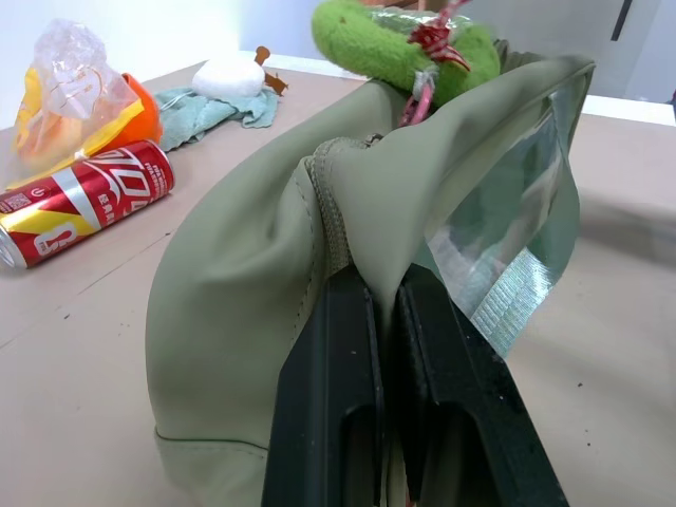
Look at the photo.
Could you check which is nearer to the camera, the spot at 55,221 or the white ball located at 227,86?
Answer:
The spot at 55,221
Between the spot at 416,44 and the spot at 258,248, which is further from where the shot was taken?
Answer:
The spot at 416,44
What is the depth value of the spot at 236,326?
Answer:
Approx. 0.09 meters
Say which is more distant from the camera: the spot at 201,459 or the spot at 99,306.
Answer:
The spot at 99,306
distance from camera to the spot at 173,134?
Answer:
Approx. 0.47 meters
What distance is there between the spot at 416,44 and the white ball located at 227,86?
Answer:
Approx. 0.44 meters
